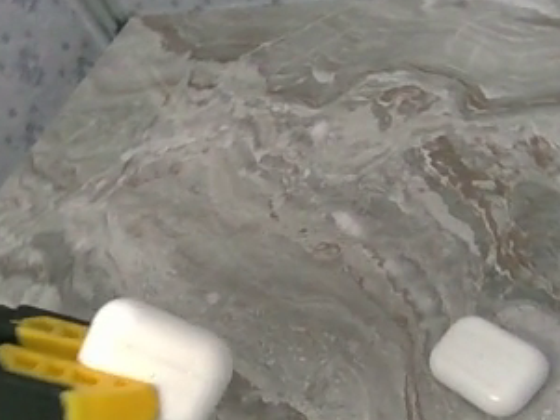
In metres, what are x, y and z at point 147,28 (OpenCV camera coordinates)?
(-0.158, -0.214, 0.869)

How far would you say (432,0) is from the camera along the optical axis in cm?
66.5

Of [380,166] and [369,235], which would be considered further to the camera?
[380,166]

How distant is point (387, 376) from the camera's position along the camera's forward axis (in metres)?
0.441

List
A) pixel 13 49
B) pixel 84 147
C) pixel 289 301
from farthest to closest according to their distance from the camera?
pixel 13 49 → pixel 84 147 → pixel 289 301

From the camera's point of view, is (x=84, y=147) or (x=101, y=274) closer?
(x=101, y=274)

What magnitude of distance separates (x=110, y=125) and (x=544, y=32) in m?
0.425

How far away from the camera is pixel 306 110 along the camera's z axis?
2.101 ft

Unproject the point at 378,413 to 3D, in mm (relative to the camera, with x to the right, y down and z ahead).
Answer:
(58, 120, 426)

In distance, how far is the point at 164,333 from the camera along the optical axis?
0.280 meters

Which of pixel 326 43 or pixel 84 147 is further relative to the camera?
pixel 84 147

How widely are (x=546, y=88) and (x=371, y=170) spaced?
134mm

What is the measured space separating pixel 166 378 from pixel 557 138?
34.1 centimetres

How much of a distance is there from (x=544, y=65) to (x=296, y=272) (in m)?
0.236

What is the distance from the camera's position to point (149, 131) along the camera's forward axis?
0.727 meters

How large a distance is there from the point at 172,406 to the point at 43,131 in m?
0.693

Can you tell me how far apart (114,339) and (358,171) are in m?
0.323

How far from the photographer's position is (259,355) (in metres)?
0.489

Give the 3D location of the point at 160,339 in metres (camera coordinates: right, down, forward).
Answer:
(-0.047, 0.051, 0.279)

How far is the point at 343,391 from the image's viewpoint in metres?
0.446

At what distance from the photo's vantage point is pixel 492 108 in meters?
0.549

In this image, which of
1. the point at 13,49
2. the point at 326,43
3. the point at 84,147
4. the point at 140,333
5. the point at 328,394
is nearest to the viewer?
the point at 140,333

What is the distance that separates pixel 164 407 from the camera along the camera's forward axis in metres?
0.279
